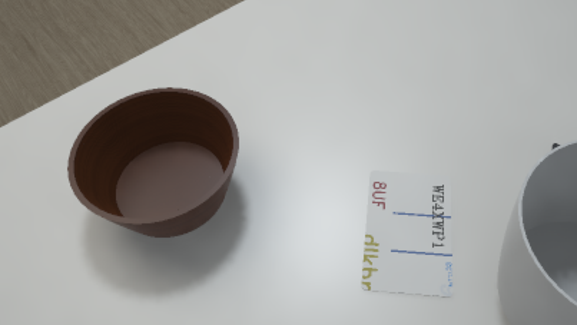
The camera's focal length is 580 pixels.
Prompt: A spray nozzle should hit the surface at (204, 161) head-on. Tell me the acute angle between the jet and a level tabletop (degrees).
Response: 90 degrees

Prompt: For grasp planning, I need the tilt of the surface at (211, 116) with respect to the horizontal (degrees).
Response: 72 degrees

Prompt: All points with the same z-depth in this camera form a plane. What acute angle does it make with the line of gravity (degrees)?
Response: 54 degrees

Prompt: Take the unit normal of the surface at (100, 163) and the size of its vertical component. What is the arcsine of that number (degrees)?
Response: 19 degrees

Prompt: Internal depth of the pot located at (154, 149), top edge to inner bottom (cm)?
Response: 3.8 centimetres

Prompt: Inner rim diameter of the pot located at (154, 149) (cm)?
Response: 9.5 centimetres

